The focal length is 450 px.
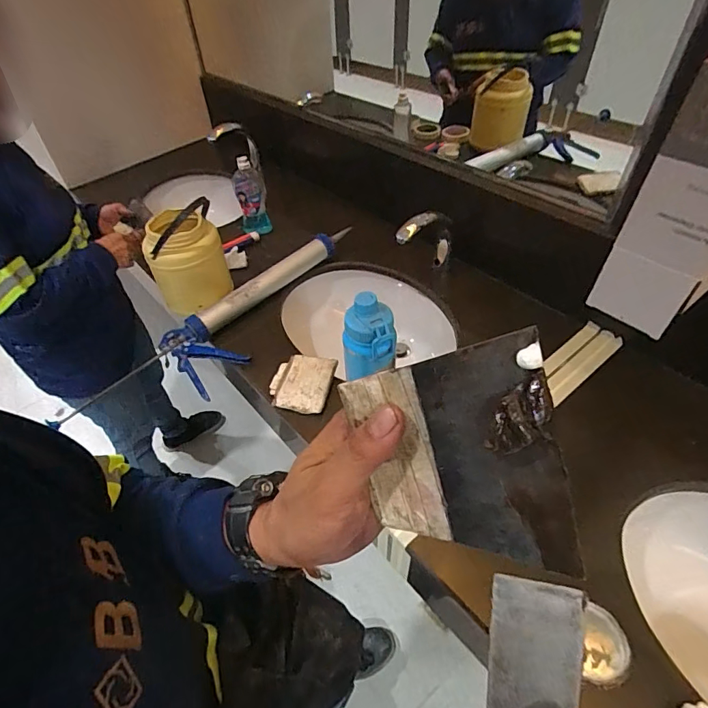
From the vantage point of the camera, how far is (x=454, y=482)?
219mm

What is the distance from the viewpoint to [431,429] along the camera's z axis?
217mm

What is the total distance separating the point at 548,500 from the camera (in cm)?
19.8

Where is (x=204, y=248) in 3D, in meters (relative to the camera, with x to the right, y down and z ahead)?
(-0.309, -0.217, 0.901)

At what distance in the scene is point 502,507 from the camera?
0.210 meters

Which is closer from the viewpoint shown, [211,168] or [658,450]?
[658,450]

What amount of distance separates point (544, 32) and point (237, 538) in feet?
6.105

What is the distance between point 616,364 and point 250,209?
3.054ft

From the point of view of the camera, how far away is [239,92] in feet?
4.314

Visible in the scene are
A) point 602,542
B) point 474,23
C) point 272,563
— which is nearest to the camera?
point 272,563

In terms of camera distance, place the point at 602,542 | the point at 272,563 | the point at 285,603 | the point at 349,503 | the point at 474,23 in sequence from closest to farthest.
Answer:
1. the point at 349,503
2. the point at 272,563
3. the point at 285,603
4. the point at 602,542
5. the point at 474,23

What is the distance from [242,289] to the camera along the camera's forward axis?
3.248 ft

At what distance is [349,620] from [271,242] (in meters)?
1.004

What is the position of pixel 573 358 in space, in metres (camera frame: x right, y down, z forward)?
(0.414, 0.010, 0.891)

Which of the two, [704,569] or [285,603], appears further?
[704,569]

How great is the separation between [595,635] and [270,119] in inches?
55.34

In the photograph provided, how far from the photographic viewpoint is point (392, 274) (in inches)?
44.34

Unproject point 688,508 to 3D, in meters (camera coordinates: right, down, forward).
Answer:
(0.542, 0.253, 0.773)

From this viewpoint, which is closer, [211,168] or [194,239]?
[194,239]

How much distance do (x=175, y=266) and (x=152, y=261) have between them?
1.90 inches

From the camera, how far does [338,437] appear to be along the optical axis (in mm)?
238

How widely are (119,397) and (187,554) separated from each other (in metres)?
1.049

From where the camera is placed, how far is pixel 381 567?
137.0cm
